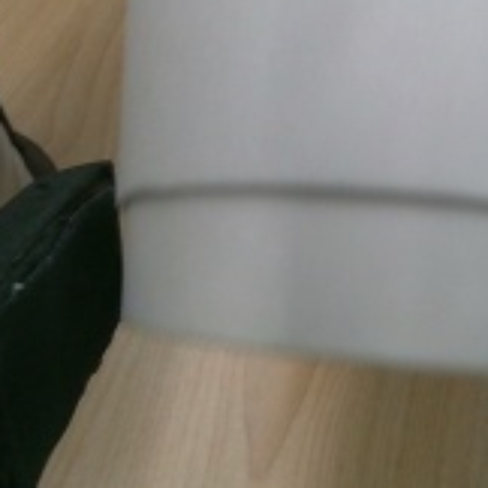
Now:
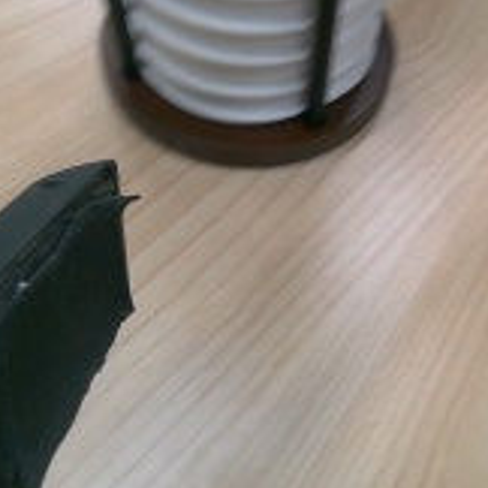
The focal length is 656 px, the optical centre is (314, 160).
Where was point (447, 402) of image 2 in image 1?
out of view
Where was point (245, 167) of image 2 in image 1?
out of view
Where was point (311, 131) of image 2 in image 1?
out of view
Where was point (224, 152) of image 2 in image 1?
out of view
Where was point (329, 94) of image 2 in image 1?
out of view
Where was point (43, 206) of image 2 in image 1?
on the gripper
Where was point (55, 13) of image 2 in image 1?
out of view
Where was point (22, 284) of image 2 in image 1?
on the gripper
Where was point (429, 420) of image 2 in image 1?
out of view
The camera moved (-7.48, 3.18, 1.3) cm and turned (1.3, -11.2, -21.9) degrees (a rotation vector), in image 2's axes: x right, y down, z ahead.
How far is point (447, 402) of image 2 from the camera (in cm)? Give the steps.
In image 1: out of view, so can't triangulate
Depth ≈ 17.8 cm
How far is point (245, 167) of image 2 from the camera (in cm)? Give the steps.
In image 1: out of view, so can't triangulate
Depth ≈ 21.7 cm
